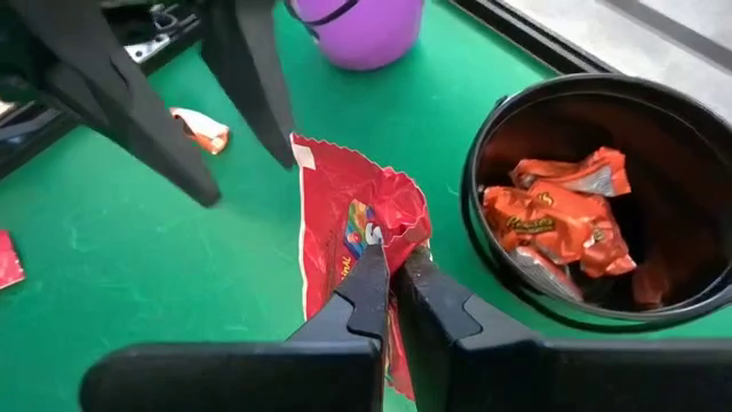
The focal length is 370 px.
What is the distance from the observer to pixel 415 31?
37.0cm

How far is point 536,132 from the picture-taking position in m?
0.269

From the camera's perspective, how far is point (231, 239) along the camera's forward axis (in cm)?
35.4

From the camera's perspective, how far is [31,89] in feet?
0.394

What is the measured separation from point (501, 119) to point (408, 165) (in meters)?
0.129

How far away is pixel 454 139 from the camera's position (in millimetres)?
356

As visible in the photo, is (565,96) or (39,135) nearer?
(565,96)

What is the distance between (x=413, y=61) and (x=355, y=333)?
0.385m

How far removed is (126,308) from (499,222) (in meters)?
0.339

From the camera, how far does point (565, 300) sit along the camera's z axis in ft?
0.593

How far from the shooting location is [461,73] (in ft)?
1.258

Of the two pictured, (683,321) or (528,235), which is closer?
(683,321)

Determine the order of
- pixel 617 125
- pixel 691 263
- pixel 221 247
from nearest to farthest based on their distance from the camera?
pixel 691 263 → pixel 617 125 → pixel 221 247

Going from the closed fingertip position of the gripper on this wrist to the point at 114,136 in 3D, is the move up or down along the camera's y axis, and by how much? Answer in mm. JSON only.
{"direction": "up", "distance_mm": 41}

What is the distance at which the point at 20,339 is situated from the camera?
0.351m

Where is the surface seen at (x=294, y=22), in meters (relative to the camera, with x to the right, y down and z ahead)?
(-0.086, -0.222, 0.456)

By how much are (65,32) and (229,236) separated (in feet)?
0.896

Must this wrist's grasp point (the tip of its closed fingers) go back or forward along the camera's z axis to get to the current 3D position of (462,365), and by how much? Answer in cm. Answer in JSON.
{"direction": "back", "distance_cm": 5.4}

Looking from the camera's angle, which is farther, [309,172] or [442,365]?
[309,172]

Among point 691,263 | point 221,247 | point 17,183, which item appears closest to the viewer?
point 691,263

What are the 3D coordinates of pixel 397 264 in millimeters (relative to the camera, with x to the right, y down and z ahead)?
(8, 15, 93)

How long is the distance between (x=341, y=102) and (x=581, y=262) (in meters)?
0.268

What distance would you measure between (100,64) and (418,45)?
1.172 feet

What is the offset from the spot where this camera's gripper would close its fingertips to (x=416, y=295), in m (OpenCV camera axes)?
(0.000, 0.001, -0.031)

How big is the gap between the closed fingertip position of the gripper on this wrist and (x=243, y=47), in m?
0.096

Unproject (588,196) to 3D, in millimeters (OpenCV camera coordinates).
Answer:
(166, -5, 274)

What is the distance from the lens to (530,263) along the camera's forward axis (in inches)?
9.90
